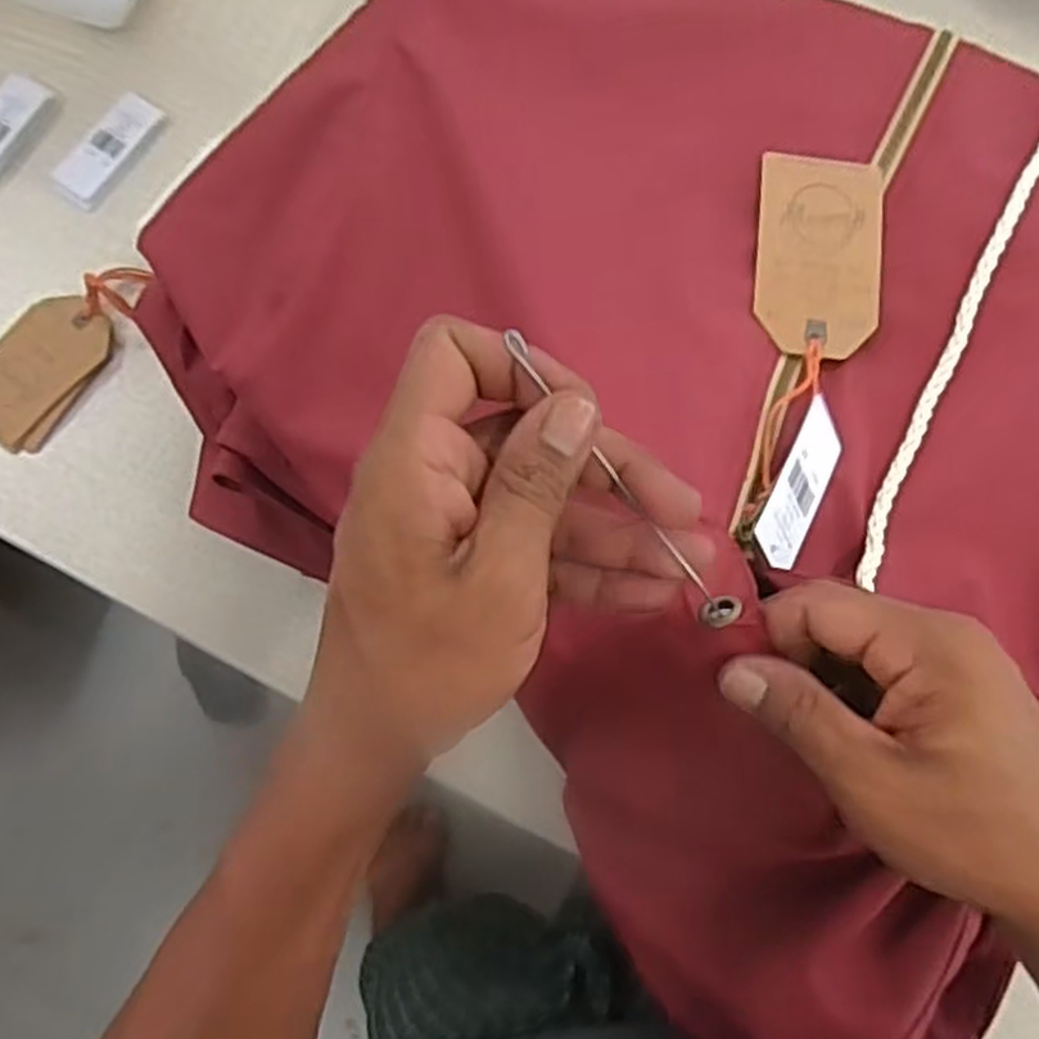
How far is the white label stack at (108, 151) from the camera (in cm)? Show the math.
Edges: (151, 103), (67, 197)
Physical span ≈ 8.5 cm
Span in pixels = √((151 − 67)² + (197 − 103)²) = 126 px
Focal length ≈ 880 px
Depth = focal length × physical span ÷ span in pixels = 880 × 8.5 ÷ 126 = 59.4 cm
